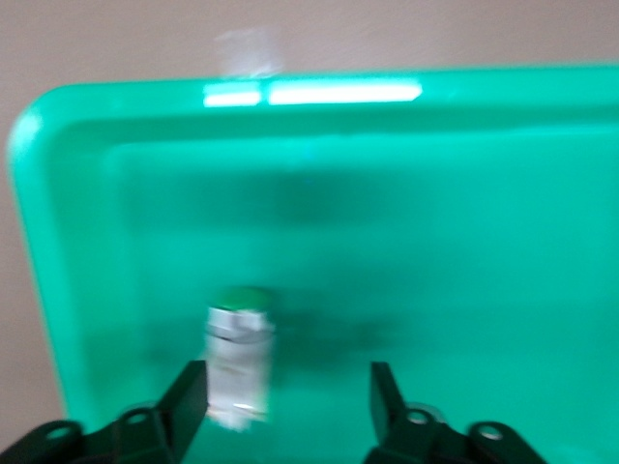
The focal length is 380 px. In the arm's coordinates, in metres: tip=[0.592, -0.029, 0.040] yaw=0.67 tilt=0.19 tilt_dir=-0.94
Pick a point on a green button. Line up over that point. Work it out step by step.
Green button: pixel (239, 362)
Spot straight below the gripper: (294, 324)
Offset right in the image ≈ -0.027 m
Offset up in the image ≈ -0.009 m
Image right, in the arm's axes = (cos(yaw), sin(yaw)) = (cos(0.67), sin(0.67)) = (0.784, 0.621)
Image up, in the arm's axes = (-sin(yaw), cos(yaw)) = (-0.621, 0.784)
Move = offset right × image right + offset up × image up = -0.027 × (0.784, 0.621) + (-0.009) × (-0.621, 0.784) = (-0.016, -0.024) m
Goal = tip + move = (0.592, -0.029) + (-0.016, -0.024) = (0.576, -0.053) m
Length of the move = √((-0.016)² + (-0.024)²) = 0.029 m
Lined up already (within 0.02 m)? 0.029 ≥ 0.02, so no
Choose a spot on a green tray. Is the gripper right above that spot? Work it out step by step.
Green tray: pixel (388, 105)
Spot straight below the gripper: (294, 324)
Offset right in the image ≈ 0.042 m
Offset up in the image ≈ 0.113 m
Image right, in the arm's axes = (cos(yaw), sin(yaw)) = (cos(0.67), sin(0.67)) = (0.784, 0.621)
Image up, in the arm's axes = (-sin(yaw), cos(yaw)) = (-0.621, 0.784)
Move = offset right × image right + offset up × image up = 0.042 × (0.784, 0.621) + 0.113 × (-0.621, 0.784) = (-0.037, 0.115) m
Goal = tip + move = (0.592, -0.029) + (-0.037, 0.115) = (0.555, 0.086) m
Length of the move = √((-0.037)² + 0.115²) = 0.121 m
Lined up (within 0.02 m)? 0.121 ≥ 0.02, so no
